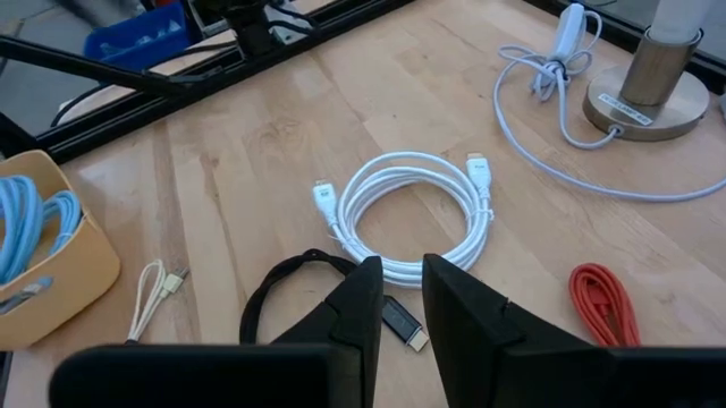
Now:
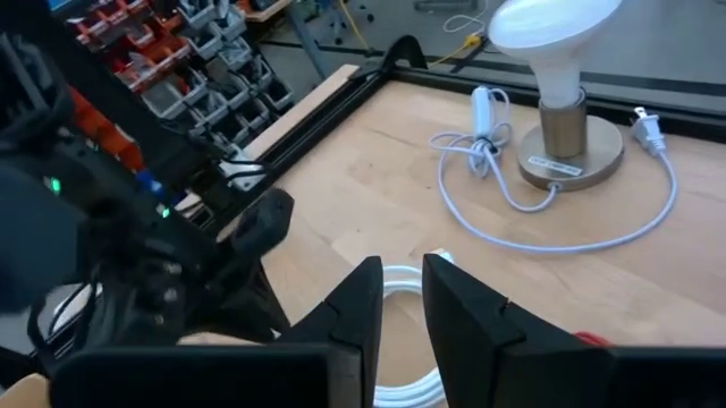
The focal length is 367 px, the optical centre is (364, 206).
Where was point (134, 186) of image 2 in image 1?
moved
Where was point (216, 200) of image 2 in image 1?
[252, 41]
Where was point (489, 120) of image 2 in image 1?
[572, 43]
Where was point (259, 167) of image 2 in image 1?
[305, 23]
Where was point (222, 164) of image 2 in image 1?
[266, 8]
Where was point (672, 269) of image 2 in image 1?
[702, 237]
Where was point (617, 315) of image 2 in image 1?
[631, 261]
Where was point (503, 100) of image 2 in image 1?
[594, 26]
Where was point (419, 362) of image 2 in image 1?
[424, 248]
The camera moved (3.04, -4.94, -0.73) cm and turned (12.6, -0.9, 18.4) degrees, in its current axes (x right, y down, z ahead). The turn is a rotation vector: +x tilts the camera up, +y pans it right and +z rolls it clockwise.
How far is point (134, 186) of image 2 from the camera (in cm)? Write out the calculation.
Same point in image 1: it moved, so can't triangulate
Depth by eye ≈ 23.9 cm
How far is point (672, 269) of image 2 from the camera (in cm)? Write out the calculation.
Same point in image 1: (702, 237)
Lens distortion: small
Corrected for the turn = (702, 237) rotated by (-12.6, 0.9, -18.4) degrees = (722, 206)
Shift in y = 206 - 269 = -63 px
Pixels from centre = 206 - 206 = 0 px
Depth = (focal length · move down - pixels from centre · move ahead) / shift = (367 · (-4.94) - 0 · (-0.73)) / (-63) = (-1812.98 - 0) / (-63) = -1812.98 / (-63) = 28.8 cm
